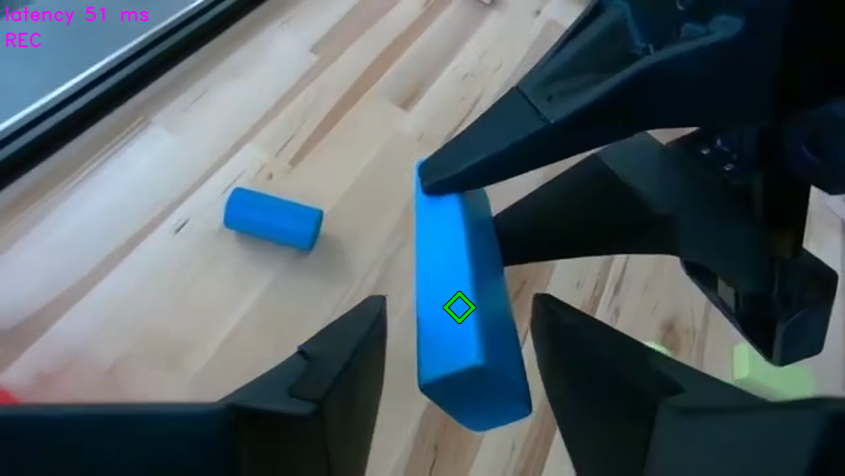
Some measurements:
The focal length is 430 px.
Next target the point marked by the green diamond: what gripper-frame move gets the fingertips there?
left: 0.3 cm, up: 1.3 cm, back: 2.0 cm
